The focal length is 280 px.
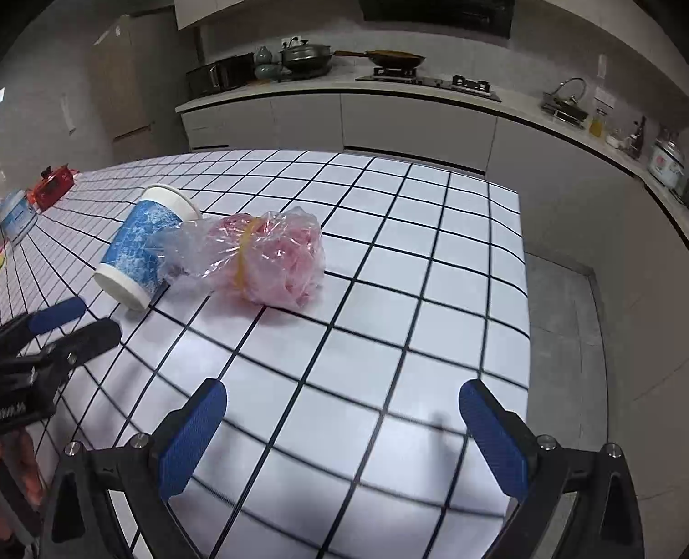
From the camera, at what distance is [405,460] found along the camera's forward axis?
111 millimetres

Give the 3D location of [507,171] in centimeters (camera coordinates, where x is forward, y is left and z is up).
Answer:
(114.2, -79.6, 54.9)

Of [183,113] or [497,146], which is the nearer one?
[497,146]

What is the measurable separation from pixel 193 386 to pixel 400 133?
1.407m

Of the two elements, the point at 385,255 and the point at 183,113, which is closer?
the point at 385,255

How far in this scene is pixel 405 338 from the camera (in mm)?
157

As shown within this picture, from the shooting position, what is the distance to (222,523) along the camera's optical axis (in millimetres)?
87

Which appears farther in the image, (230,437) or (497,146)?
(497,146)

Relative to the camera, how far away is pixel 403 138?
4.128ft

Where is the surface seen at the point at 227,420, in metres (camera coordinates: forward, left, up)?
(0.126, 0.062, -0.074)

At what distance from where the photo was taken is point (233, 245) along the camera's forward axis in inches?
5.64

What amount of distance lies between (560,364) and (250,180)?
136.7cm

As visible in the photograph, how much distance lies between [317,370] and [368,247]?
0.335ft

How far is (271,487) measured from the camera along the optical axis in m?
0.103

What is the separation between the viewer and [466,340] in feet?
0.503

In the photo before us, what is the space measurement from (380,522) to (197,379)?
127 mm

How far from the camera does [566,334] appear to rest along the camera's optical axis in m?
1.048

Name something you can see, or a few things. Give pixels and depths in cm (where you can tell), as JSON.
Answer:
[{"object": "cup", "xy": [141, 249], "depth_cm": 15.1}, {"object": "blue tub", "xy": [16, 215]}, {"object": "grey floor", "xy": [562, 333], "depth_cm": 105.3}, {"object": "stove", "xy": [430, 83], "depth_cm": 110.9}, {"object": "red box", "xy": [52, 185]}, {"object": "bag", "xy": [266, 260], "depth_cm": 14.5}]
